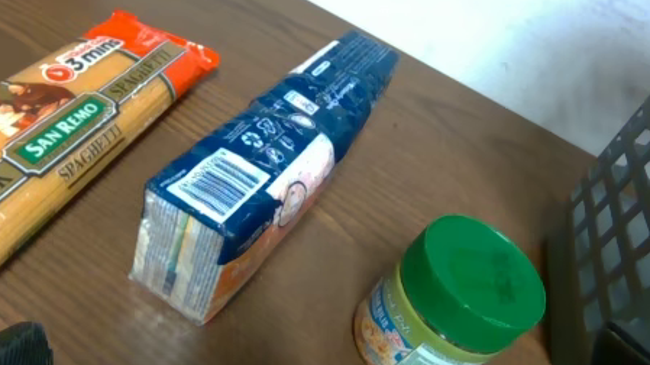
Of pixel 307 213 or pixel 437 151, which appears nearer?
pixel 307 213

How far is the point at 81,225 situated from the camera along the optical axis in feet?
0.842

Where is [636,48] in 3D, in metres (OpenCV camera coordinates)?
(0.320, -0.139, 0.519)

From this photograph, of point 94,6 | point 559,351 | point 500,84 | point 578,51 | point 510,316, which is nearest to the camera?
point 510,316

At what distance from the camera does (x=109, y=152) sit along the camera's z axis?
0.278 m

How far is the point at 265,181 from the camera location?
0.766 feet

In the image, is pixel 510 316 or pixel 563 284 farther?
pixel 563 284

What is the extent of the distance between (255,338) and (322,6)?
18.55 inches

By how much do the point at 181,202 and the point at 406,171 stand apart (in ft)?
0.843

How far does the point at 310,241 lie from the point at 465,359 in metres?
0.124

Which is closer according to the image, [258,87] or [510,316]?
[510,316]

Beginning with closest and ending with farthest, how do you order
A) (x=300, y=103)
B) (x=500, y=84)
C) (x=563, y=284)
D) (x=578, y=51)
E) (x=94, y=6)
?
1. (x=300, y=103)
2. (x=563, y=284)
3. (x=94, y=6)
4. (x=578, y=51)
5. (x=500, y=84)

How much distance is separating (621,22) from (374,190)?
336mm

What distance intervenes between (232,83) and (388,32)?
0.859 feet

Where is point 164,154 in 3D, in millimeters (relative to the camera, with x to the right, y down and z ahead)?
(-113, -20, 321)

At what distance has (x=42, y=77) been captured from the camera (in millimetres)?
282

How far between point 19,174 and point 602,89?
0.575 metres

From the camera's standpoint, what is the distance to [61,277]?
0.231 meters

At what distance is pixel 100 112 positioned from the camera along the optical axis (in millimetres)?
279

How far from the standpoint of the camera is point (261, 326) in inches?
10.20

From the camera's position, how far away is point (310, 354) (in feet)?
0.854

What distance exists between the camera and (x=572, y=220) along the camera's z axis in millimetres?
387

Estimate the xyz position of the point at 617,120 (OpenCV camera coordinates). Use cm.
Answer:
(33.0, -7.0, 56.7)
